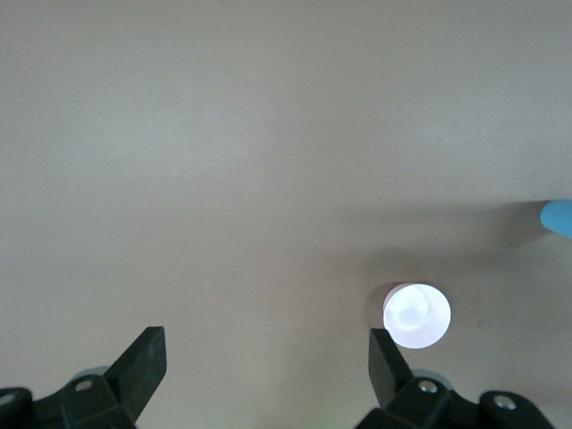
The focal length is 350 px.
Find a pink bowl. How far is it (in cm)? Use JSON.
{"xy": [416, 315], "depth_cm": 63.1}
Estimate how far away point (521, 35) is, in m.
0.574
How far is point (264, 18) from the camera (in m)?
0.568
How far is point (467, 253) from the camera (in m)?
0.629
